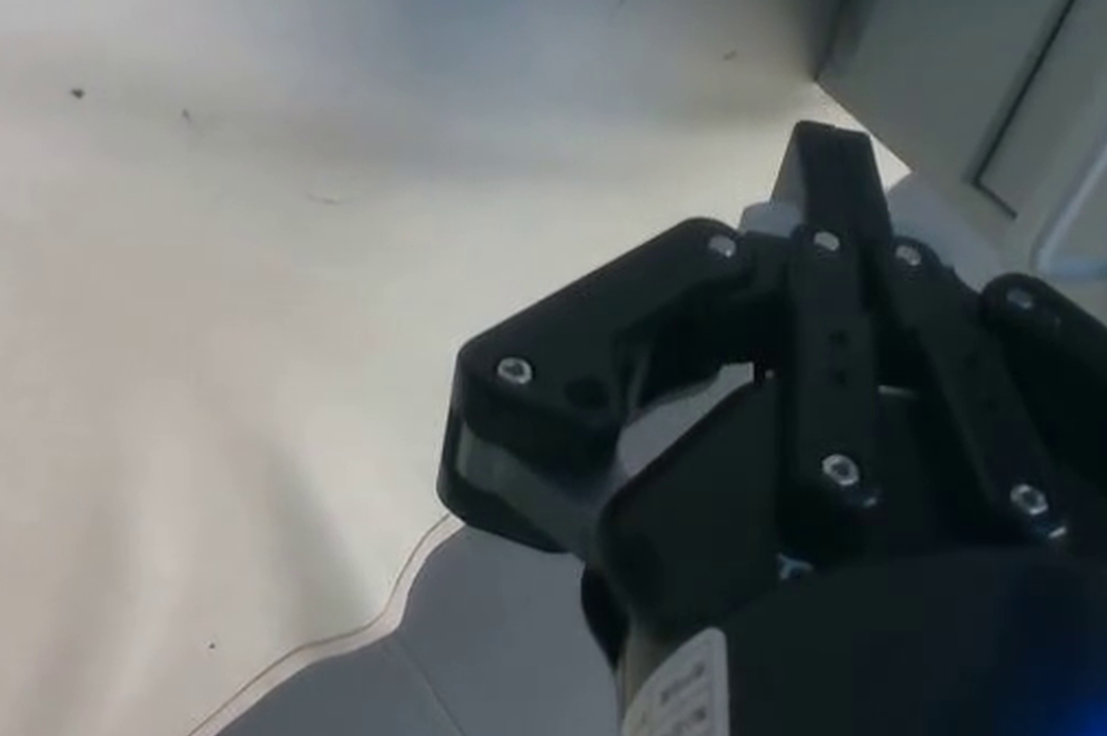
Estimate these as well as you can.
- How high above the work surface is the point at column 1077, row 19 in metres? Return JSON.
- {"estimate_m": 0.105}
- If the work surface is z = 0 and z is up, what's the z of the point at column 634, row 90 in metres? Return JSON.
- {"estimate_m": 0.000}
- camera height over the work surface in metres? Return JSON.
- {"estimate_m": 0.325}
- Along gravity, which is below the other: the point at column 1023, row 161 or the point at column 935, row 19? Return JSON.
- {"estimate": "point at column 935, row 19"}
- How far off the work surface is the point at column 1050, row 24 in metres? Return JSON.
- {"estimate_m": 0.098}
